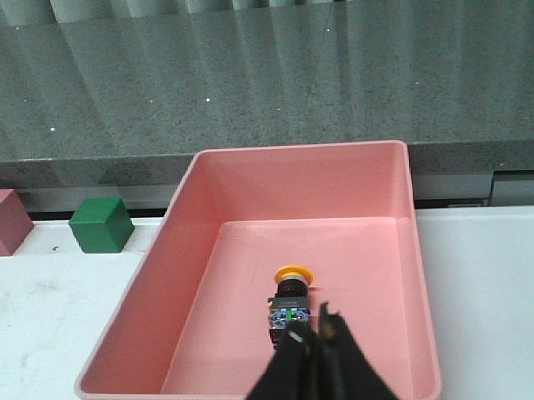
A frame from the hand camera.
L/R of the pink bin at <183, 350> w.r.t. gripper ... left
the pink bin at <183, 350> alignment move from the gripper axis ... 5 in to the left / 8 in down
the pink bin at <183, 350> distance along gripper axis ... 11 in
